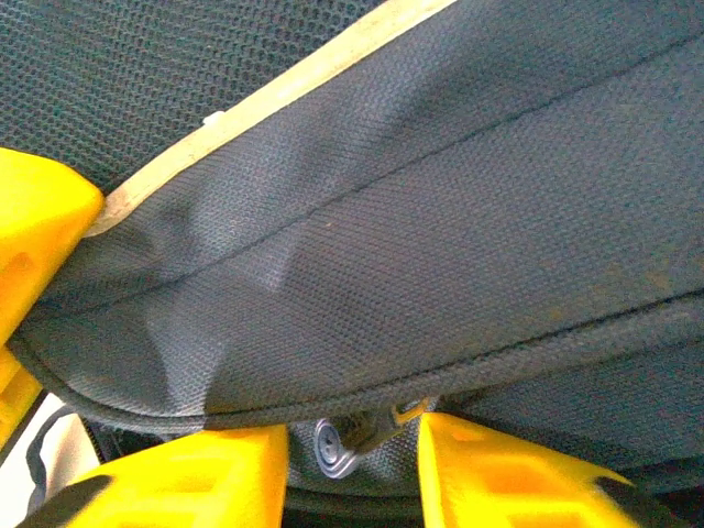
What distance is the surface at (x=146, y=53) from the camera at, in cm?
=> 9 cm
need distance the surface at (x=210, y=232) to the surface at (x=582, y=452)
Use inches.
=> 3 in
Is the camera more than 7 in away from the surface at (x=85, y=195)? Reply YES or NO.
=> NO
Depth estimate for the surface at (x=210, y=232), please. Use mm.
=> 89 mm
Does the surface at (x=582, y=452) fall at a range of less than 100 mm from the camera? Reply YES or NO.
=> YES
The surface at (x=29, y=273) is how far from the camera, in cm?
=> 8 cm
